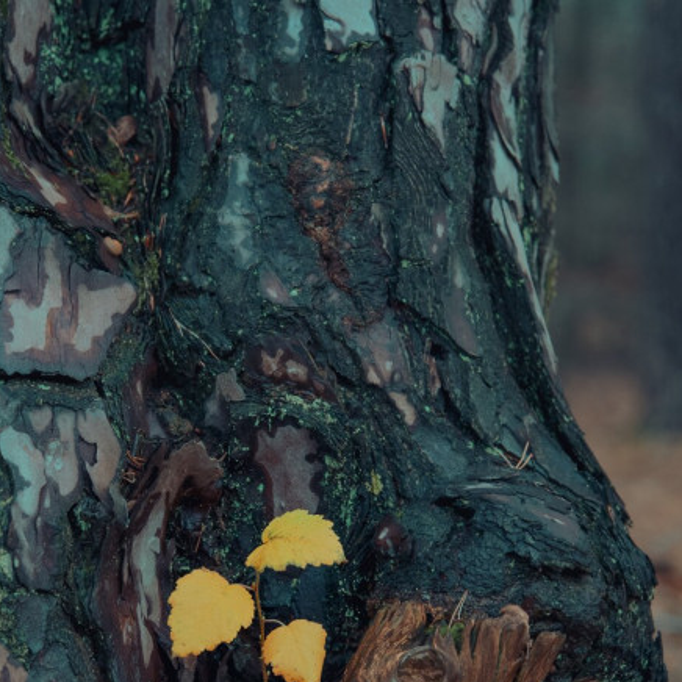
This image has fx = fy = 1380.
For this image, determine the depth of the thin stem at <262, 651>.
Answer:
520mm from the camera.
How far is the yellow leaf at <296, 543> from where the picture was taken?
Answer:
Depth: 501mm.
Measure the straight-line distance from the spot at <190, 374> to the yellow leaf at <296, 543>.
Answer:
I get 85mm.
Camera-to-spot at <404, 509> range?
Answer:
Looks like 532mm.
If I drew a straight line from the spot at <166, 111> to the thin stem at <262, 651>, how long would it be?
Answer:
~217mm
Find the distance between the spot at <190, 374> and the camera.
Answer:
Roughly 536mm from the viewpoint.
Depth estimate for the spot at <285, 288>, please.
Answer:
Close to 538mm.
